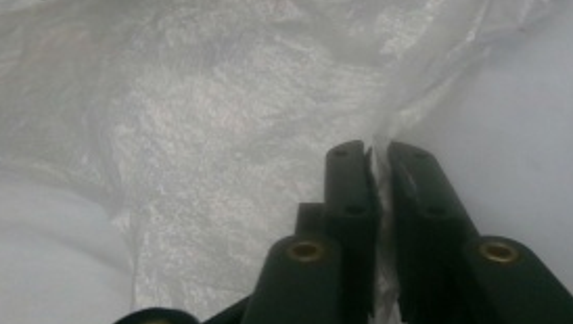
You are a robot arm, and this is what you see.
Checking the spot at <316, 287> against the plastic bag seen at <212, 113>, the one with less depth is the spot at <316, 287>.
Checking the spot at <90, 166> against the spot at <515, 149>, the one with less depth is the spot at <515, 149>.
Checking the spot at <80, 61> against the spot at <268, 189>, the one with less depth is the spot at <268, 189>.
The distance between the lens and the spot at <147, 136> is 16 cm.
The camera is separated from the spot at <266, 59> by 17 cm.
